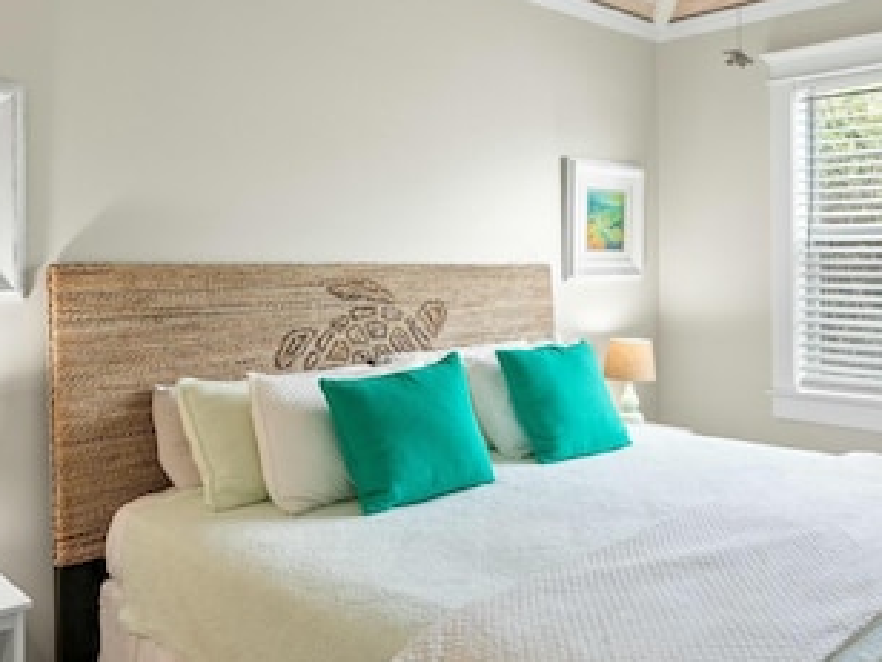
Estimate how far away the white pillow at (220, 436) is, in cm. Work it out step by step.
Edges: (209, 380), (231, 509)
Physical size: about 37.6 cm
Size in the image = sqrt((231 - 209)^2 + (509 - 380)^2) = 131 px
Focal length: about 830 px
Depth = focal length * physical size / size in the image = 830 * 37.6 / 131 = 238.2 cm
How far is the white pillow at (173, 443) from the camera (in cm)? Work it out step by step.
Edges: (156, 386), (187, 489)
Physical size: about 32.2 cm
Size in the image = sqrt((187 - 156)^2 + (489 - 386)^2) = 108 px
Depth = focal length * physical size / size in the image = 830 * 32.2 / 108 = 247.5 cm
